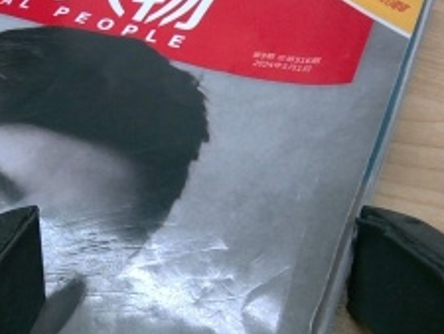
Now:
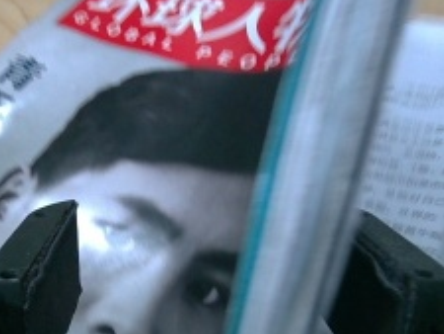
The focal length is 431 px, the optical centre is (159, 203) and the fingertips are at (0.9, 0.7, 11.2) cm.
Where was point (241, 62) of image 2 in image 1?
[98, 20]
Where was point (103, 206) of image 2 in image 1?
out of view
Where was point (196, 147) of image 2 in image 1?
[45, 108]
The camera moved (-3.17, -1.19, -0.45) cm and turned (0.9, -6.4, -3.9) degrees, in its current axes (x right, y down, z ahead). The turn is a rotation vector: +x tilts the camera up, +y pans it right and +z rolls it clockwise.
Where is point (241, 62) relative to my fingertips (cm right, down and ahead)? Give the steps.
Same point in image 1: (98, 20)
Lens distortion: small
Without the rotation = (98, 20) rotated by (-0.9, 6.4, 3.9) degrees = (159, 27)
Parallax in x = 159 − 241 = -82 px
Pixels from centre = 159 − 159 = 0 px
Depth = (focal length × move right − pixels from centre × move ahead) ÷ parallax = (431 × (-3.17) − 0 × (-0.45)) ÷ (-82) = (-1366.27 − 0) ÷ (-82) = -1366.27 ÷ (-82) = 16.7 cm
Right of the camera = (x − centre x) × depth ÷ focal length = (241 − 159) × 16.7 ÷ 431 = 3.2 cm
Down from the camera = (y − centre y) × depth ÷ focal length = (62 − 203) × 16.7 ÷ 431 = -5.5 cm
Offset = (right, down, depth) − fingertips = (3.2, -5.5, 16.7) − (0.9, 0.7, 11.2) = (2.3, -6.2, 5.5) cm
If I closed now, would that point be between the fingertips? no
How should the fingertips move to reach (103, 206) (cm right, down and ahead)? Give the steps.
Same point in image 1: out of view, so can't triangulate
Depth ≈ 13.9 cm
Right of the camera = (x − centre x) × depth ÷ focal length = (103 − 159) × 13.9 ÷ 431 = -1.8 cm
Down from the camera = (y − centre y) × depth ÷ focal length = (206 − 203) × 13.9 ÷ 431 = 0.1 cm
Offset = (right, down, depth) − fingertips = (-1.8, 0.1, 13.9) − (0.9, 0.7, 11.2) = (-2.7, -0.6, 2.7) cm
If I closed now, would that point be between the fingertips? no
